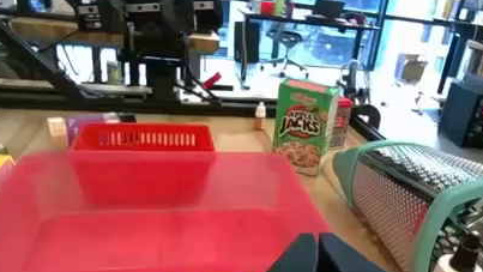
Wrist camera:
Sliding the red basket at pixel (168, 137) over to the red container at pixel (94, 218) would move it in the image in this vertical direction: down.
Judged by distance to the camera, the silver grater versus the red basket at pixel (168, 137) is closer.
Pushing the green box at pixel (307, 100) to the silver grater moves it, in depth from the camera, closer
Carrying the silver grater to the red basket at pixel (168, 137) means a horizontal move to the left in the frame.
